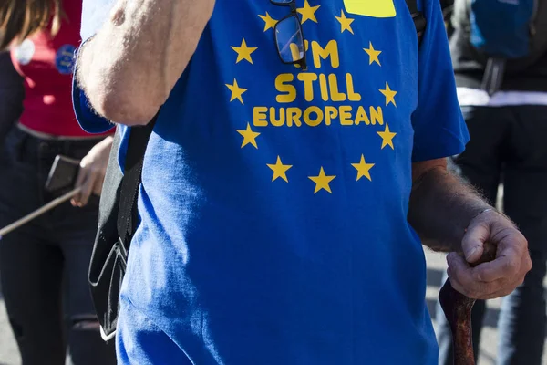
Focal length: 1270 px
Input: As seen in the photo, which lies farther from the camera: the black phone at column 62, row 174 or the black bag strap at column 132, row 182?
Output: The black phone
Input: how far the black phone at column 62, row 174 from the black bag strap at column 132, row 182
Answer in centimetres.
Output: 86.0 cm
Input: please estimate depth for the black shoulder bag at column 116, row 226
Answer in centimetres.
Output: 176.4 cm
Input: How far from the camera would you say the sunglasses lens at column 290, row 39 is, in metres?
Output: 1.589 m
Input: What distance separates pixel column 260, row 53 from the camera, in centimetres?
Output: 158.7 cm
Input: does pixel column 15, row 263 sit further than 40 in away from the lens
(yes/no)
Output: Yes
